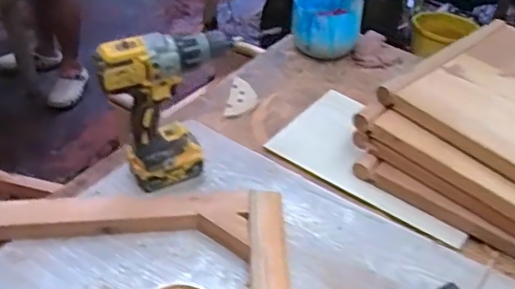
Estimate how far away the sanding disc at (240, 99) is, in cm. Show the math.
Opposite edges: (238, 76), (226, 117)
True size ≈ 8.7 cm
Size in pixels = √((238 − 226)² + (117 − 76)²) = 43 px
Focal length ≈ 590 px
Distance from the camera = focal length × true size / size in pixels = 590 × 8.7 / 43 = 119.4 cm
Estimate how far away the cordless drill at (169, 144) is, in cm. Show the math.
Opposite edges: (151, 32), (151, 192)
True size ≈ 25.3 cm
Size in pixels = 192 − 32 = 160 px
Distance from the camera = focal length × true size / size in pixels = 590 × 25.3 / 160 = 93.3 cm
